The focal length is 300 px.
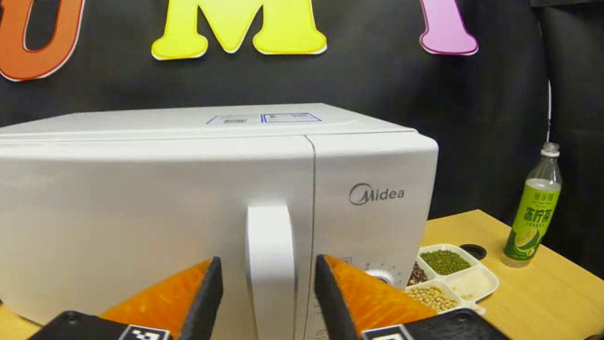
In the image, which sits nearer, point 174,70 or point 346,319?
point 346,319

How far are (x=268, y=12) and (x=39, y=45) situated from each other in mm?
495

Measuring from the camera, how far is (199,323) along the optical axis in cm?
8.8

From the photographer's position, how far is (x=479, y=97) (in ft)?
1.86

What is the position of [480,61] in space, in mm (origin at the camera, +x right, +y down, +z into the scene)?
(435, -275, 548)

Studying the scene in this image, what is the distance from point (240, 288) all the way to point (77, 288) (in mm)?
113

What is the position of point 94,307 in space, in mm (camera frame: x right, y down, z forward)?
(-135, 114, 138)

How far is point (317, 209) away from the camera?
136 millimetres

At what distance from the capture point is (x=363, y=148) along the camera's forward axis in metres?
0.13

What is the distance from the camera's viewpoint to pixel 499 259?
1.140 ft

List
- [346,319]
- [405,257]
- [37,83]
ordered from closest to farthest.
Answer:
[346,319]
[405,257]
[37,83]

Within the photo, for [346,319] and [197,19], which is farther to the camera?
[197,19]

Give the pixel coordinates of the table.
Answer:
[541,305]

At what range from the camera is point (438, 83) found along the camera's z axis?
0.55m

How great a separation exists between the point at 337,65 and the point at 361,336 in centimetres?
51.9

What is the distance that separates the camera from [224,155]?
124mm

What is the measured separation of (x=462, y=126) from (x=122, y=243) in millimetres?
661

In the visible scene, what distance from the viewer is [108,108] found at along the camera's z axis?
0.44m
